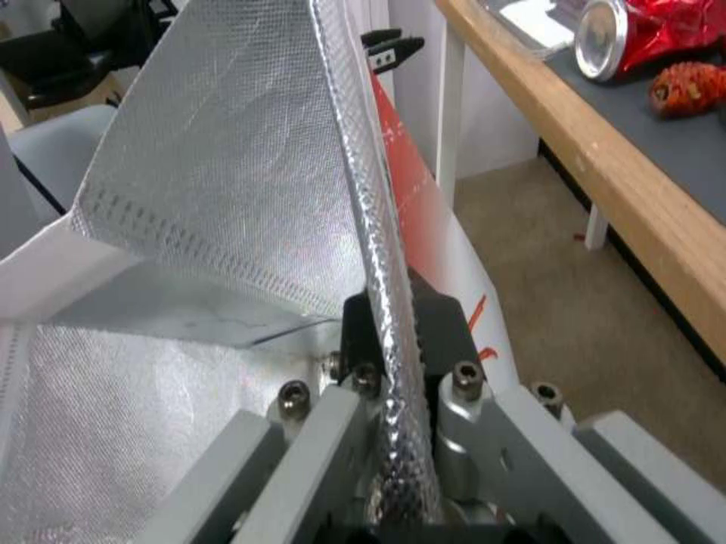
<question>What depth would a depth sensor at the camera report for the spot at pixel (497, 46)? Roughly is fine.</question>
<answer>0.4 m</answer>
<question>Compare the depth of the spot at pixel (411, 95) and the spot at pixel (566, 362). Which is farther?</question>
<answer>The spot at pixel (411, 95)</answer>
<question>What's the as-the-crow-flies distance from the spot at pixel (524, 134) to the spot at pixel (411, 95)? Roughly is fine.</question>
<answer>0.5 m</answer>
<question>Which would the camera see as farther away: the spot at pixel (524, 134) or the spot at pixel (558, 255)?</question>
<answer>The spot at pixel (524, 134)</answer>
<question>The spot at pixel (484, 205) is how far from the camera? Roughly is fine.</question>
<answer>1.4 m</answer>
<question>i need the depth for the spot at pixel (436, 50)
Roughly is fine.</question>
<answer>1.3 m</answer>
